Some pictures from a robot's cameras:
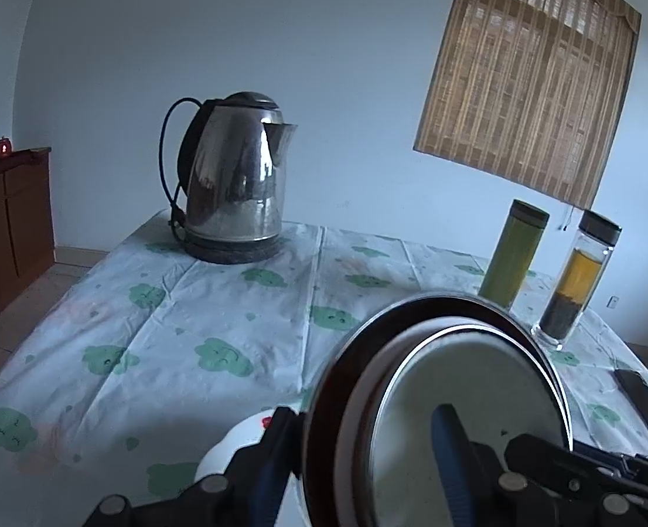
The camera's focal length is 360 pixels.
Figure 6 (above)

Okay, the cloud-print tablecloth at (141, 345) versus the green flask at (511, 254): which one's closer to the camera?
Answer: cloud-print tablecloth
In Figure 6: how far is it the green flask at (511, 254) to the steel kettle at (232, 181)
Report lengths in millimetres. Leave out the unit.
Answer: 421
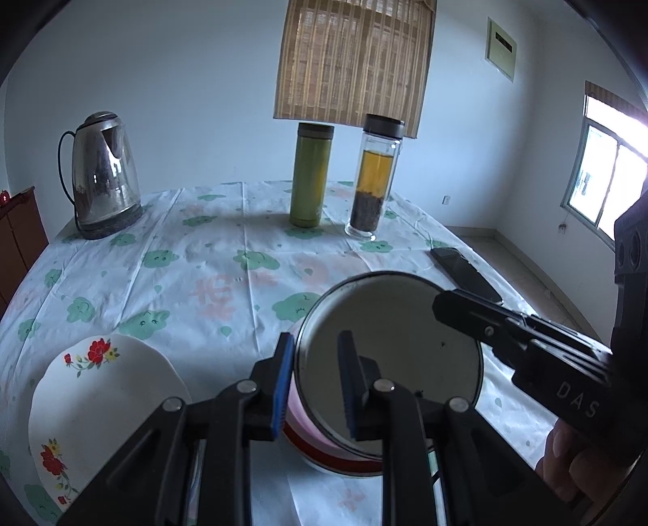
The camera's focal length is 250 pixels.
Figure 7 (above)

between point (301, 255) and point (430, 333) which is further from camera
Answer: point (301, 255)
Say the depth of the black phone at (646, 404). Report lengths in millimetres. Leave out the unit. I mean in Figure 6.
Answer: 349
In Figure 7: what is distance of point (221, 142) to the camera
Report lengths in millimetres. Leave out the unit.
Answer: 1408
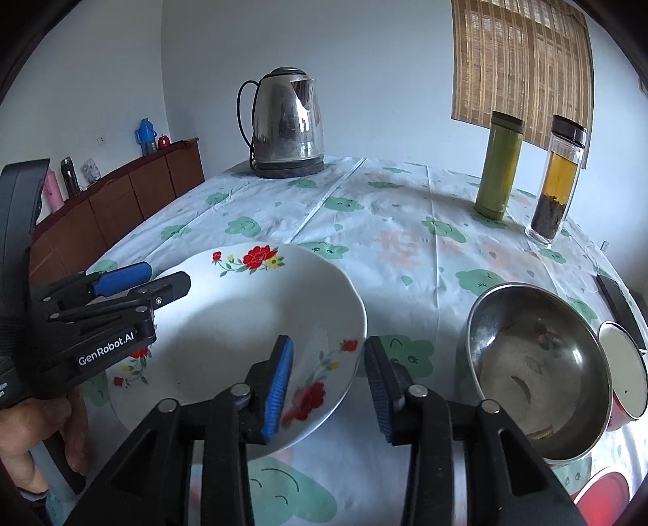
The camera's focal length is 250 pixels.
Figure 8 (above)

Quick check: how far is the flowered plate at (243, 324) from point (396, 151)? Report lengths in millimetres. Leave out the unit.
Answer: 1717
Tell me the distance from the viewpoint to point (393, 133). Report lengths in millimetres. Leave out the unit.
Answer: 1447
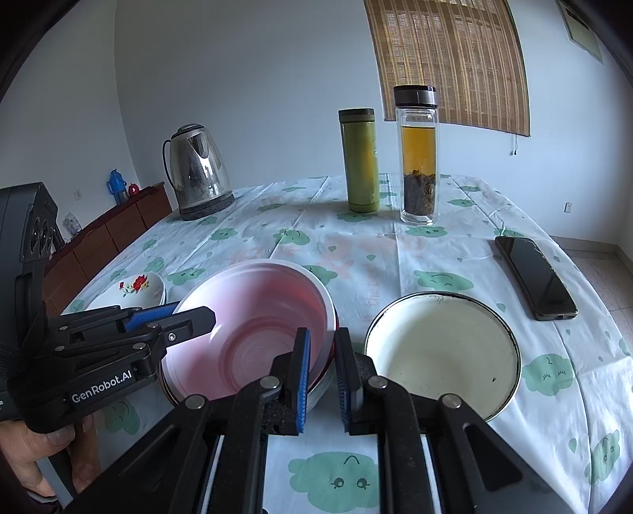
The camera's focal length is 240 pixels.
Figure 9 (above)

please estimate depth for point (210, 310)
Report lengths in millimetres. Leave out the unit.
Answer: 151
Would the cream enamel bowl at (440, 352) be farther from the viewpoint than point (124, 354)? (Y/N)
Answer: Y
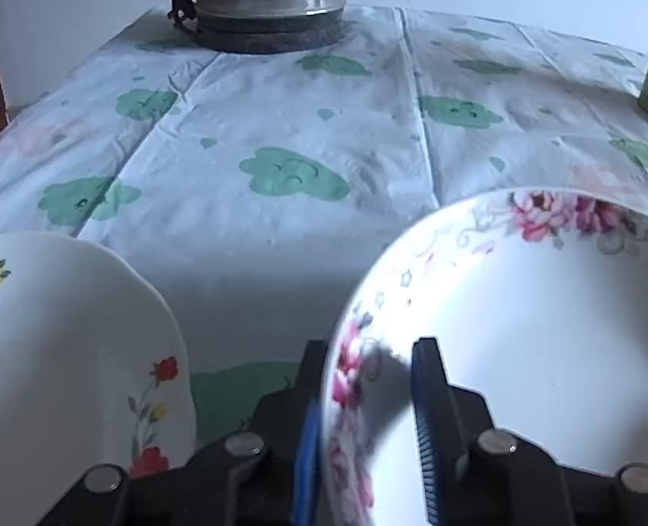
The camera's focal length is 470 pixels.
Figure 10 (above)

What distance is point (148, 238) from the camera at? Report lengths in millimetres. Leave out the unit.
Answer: 219
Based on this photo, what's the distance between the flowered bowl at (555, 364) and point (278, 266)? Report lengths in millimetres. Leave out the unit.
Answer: 124
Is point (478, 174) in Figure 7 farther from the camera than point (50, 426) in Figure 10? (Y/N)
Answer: Y
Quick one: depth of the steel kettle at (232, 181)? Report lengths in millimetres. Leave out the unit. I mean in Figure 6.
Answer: 507
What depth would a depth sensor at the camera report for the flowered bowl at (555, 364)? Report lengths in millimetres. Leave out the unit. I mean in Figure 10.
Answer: 144
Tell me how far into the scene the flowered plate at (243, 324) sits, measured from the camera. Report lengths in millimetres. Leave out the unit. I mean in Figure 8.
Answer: 164
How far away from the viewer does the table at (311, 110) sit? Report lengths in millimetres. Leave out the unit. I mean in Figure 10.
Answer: 322
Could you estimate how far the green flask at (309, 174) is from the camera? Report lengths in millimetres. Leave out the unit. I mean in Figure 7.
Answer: 393
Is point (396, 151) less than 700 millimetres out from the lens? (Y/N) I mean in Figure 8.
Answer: N
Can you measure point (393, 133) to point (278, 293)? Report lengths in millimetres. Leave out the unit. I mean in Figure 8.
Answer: 1684
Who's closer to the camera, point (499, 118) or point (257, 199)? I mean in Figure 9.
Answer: point (257, 199)
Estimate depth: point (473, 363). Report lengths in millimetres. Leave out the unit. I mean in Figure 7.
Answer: 116
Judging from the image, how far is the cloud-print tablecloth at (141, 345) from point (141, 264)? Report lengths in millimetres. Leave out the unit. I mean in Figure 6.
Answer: 191
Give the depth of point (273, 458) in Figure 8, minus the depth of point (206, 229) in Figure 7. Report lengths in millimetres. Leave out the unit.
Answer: -283
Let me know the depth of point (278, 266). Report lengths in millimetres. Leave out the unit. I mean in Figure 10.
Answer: 210
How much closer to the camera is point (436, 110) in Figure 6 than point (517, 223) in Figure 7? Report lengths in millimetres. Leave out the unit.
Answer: 674
